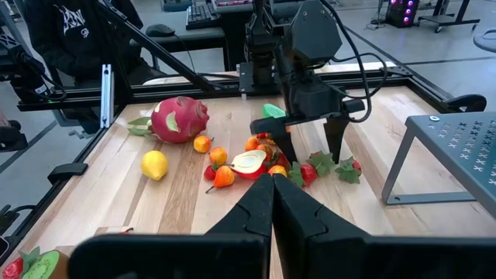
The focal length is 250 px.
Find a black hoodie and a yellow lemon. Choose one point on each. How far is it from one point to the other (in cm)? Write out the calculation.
Black hoodie: pixel (63, 43), depth ≈ 105.7 cm
Yellow lemon: pixel (153, 163), depth ≈ 40.4 cm
Offset across the image ≈ 77.5 cm
Depth offset = 105.7 − 40.4 = 65.3 cm
Total distance = √(offset across the image² + depth offset²) = √(77.5² + 65.3²) = 101.3 cm
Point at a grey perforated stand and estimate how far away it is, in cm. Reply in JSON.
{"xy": [457, 135], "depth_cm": 24.8}
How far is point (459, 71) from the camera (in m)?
2.740
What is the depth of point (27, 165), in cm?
187.2
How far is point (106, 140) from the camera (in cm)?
52.7
